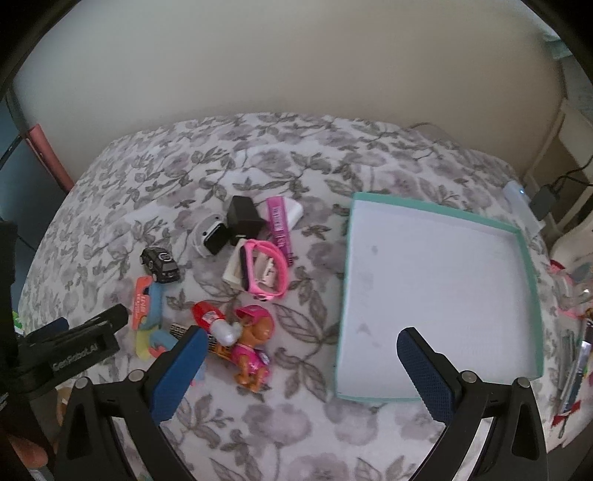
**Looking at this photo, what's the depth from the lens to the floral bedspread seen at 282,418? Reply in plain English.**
Looking through the camera, the floral bedspread seen at 282,418 is about 189 mm away.

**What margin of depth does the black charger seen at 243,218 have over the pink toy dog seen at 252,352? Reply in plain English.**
From the camera, the black charger seen at 243,218 is more distant than the pink toy dog seen at 252,352 by 51 mm.

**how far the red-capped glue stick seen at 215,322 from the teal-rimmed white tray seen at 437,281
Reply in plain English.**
The teal-rimmed white tray seen at 437,281 lies at a distance from the red-capped glue stick seen at 215,322 of about 253 mm.

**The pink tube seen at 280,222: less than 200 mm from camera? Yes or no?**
No

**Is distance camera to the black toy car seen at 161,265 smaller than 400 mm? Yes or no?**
Yes

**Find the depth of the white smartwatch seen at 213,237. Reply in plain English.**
Along the camera's viewing axis, the white smartwatch seen at 213,237 is 265 mm out.

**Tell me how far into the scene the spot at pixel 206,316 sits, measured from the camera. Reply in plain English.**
The spot at pixel 206,316 appears at a camera distance of 209 mm.

